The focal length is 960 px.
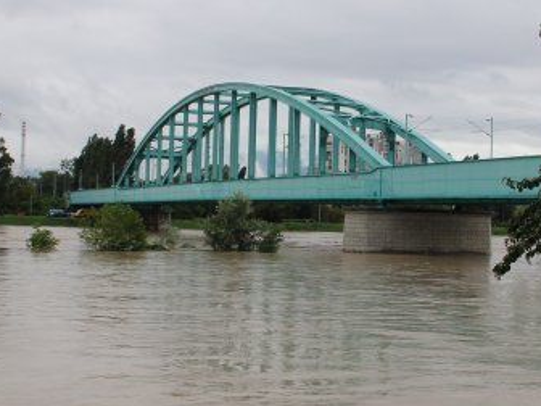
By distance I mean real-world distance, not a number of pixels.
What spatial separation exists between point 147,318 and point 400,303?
27.5 feet

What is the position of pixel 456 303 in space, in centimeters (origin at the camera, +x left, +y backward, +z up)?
(-523, -2680, -284)

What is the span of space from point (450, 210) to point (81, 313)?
44774 millimetres

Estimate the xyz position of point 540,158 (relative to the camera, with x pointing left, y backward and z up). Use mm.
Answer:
(-12267, -43327, 2002)

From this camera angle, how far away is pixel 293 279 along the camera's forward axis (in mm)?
35196

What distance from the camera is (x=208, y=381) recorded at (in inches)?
500

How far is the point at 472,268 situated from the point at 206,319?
28.7 metres

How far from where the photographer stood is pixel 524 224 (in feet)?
16.1

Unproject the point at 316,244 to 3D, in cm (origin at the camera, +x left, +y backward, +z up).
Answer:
(-372, -7719, -333)

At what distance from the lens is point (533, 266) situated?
5068cm

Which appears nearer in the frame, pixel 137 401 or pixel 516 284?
pixel 137 401

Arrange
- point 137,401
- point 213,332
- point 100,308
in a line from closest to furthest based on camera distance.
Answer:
1. point 137,401
2. point 213,332
3. point 100,308

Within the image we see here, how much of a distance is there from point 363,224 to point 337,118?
15731mm

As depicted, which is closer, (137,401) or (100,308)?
(137,401)

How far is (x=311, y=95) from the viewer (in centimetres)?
7973

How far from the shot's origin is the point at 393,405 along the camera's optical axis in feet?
36.8

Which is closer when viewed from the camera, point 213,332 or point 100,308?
point 213,332

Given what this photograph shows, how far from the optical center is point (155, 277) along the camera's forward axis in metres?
33.9

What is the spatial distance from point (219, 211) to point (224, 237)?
1.54 metres

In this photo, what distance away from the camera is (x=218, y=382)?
12605 millimetres

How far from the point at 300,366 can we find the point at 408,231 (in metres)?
47.5

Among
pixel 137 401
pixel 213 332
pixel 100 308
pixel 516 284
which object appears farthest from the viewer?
pixel 516 284

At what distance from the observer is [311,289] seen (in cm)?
3090
